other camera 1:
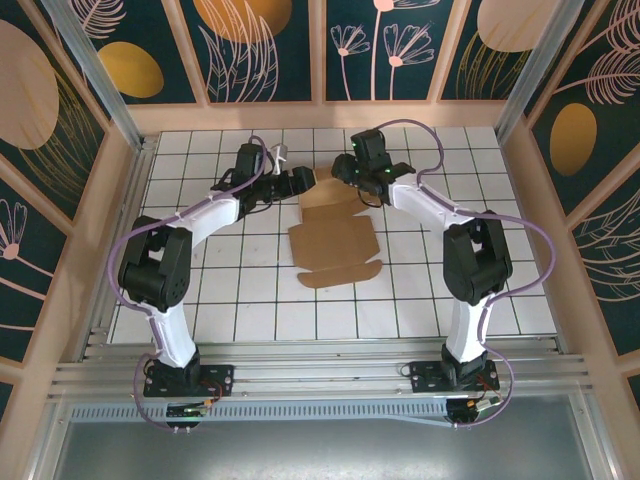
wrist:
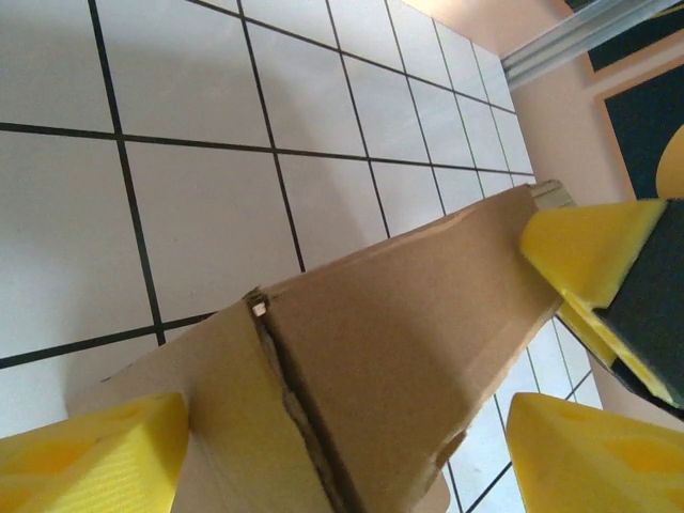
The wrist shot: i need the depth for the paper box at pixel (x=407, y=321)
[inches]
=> About 3 inches
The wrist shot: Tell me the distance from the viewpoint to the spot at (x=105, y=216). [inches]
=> About 8 inches
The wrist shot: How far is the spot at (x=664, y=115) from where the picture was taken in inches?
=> About 22 inches
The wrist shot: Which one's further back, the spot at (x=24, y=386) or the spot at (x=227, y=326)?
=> The spot at (x=24, y=386)
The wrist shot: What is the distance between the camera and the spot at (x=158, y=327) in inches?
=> About 8 inches
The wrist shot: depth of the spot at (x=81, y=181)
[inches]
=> About 8 inches
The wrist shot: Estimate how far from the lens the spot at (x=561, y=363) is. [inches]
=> About 21 inches
